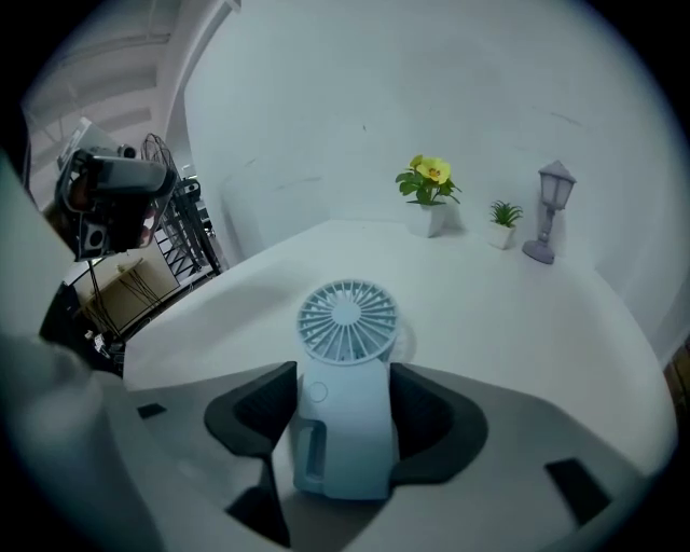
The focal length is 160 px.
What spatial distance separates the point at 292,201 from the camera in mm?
577

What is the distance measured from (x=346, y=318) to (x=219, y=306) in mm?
201

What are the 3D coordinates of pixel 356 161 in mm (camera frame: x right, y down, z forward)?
(28, -318, 384)

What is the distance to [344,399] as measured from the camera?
72mm

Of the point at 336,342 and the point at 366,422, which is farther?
the point at 336,342

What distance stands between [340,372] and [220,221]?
4.822 feet

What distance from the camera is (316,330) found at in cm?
9.9

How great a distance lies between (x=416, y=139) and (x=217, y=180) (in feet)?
3.846

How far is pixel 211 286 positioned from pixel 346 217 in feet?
1.336

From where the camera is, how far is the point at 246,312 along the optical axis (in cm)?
18.1

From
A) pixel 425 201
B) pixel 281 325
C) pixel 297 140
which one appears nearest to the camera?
pixel 281 325

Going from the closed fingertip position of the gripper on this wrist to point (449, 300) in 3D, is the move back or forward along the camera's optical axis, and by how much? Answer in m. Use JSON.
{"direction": "forward", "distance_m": 0.056}

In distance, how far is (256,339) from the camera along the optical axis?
14.4 centimetres

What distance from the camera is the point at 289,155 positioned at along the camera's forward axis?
0.472m

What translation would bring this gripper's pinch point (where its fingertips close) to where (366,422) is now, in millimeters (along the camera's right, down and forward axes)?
(17, 18, -41)

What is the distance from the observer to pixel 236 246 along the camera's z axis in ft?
3.588

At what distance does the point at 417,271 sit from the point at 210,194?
1478 millimetres

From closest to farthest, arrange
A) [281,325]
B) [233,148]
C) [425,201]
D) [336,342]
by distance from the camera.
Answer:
[336,342] < [281,325] < [425,201] < [233,148]

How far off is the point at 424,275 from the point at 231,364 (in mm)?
241

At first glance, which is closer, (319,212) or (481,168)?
(481,168)

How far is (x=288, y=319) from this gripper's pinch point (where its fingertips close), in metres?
0.080

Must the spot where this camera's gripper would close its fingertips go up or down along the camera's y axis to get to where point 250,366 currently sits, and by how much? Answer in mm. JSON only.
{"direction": "down", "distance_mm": 24}

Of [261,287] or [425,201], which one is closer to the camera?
[261,287]

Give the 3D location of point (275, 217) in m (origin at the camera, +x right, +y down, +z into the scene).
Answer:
(-0.319, -0.280, 0.681)

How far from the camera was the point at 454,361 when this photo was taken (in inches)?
4.11

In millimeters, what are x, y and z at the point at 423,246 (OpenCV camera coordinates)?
(143, -60, 281)

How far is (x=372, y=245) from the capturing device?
30.9cm
